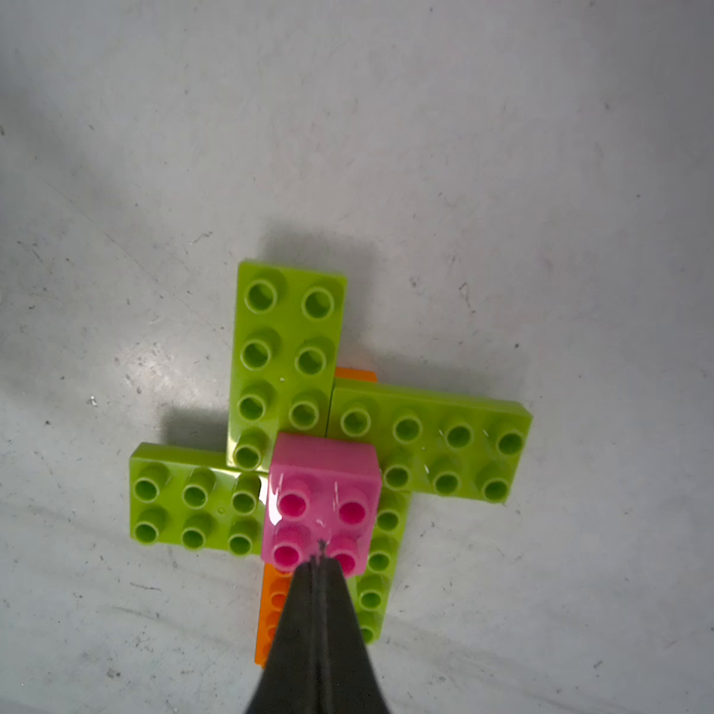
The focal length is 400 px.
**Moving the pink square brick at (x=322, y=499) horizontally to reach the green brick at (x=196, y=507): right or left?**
left

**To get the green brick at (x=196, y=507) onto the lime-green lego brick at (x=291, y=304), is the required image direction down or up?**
up

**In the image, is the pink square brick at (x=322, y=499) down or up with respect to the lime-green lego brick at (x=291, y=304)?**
down

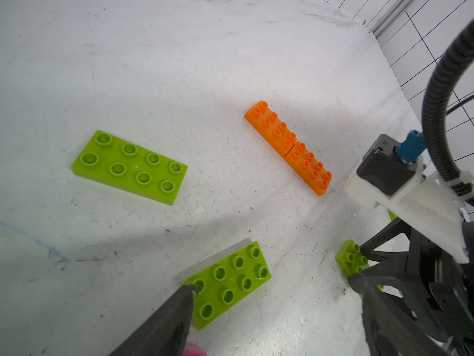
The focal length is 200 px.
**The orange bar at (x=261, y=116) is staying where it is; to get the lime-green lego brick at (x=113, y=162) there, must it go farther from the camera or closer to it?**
farther

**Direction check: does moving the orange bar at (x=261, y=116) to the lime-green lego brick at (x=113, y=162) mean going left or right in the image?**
left

